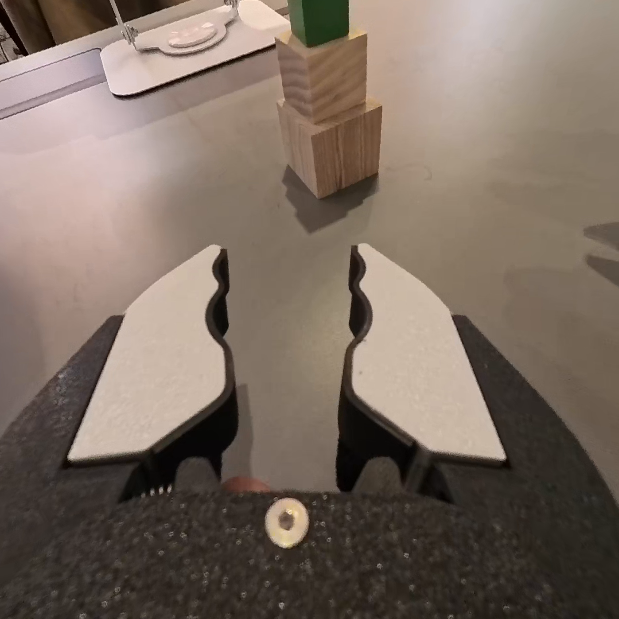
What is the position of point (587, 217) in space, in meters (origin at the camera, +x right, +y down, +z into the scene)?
(0.162, -0.056, 0.213)

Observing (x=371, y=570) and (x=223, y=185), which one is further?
(x=223, y=185)

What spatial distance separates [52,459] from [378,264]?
0.09 m

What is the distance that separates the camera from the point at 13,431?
0.211 ft

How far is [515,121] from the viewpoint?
26.3 cm

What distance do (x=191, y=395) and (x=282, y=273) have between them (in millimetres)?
150

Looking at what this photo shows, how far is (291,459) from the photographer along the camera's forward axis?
0.17m

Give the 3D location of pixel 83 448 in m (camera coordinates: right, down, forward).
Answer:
(-0.039, 0.023, 0.063)

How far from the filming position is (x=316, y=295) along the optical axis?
20.5cm

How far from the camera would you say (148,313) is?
90 mm

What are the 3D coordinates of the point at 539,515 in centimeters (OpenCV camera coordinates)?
(3.4, 3.0, 5.9)

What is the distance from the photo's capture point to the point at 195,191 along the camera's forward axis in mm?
264

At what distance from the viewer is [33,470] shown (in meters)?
0.06

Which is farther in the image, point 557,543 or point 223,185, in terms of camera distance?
point 223,185

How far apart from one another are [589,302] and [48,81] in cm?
58.2

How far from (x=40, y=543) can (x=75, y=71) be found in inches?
21.68

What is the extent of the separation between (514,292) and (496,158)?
0.365 ft

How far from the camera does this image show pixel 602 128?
9.77 inches

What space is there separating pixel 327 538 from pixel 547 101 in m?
0.34

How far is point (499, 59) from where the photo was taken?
1.014ft
